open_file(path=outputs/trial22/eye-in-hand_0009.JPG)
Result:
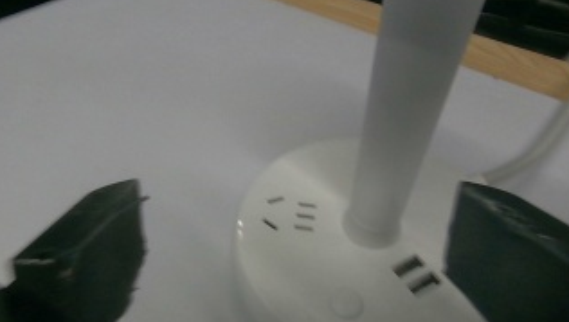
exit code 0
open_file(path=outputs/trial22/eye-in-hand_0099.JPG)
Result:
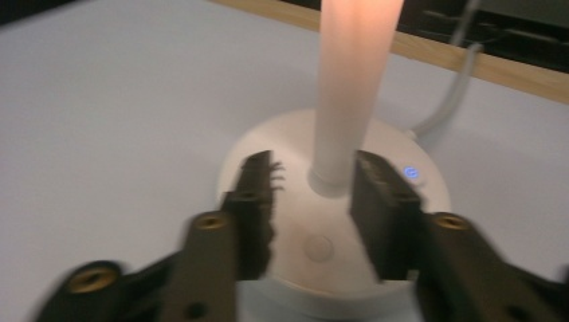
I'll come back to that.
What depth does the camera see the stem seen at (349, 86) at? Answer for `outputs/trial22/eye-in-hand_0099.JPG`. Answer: 9.7 centimetres
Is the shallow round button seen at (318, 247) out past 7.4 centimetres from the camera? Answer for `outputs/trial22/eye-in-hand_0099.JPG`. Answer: yes
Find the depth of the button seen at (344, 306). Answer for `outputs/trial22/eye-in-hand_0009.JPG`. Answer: 14.1 centimetres
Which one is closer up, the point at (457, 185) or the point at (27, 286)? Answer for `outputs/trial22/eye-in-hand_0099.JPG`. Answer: the point at (27, 286)
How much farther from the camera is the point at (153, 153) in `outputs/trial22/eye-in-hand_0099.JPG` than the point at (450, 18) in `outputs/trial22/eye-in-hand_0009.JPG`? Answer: 10.1 centimetres
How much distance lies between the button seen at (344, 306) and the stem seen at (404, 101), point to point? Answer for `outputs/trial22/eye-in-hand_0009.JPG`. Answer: 7.6 centimetres
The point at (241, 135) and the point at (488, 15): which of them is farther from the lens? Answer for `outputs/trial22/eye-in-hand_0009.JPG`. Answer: the point at (488, 15)
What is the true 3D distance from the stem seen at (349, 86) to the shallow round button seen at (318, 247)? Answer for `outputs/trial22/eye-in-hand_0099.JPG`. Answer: 6.6 centimetres
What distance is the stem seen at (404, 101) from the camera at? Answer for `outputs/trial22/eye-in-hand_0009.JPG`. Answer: 11.5 centimetres
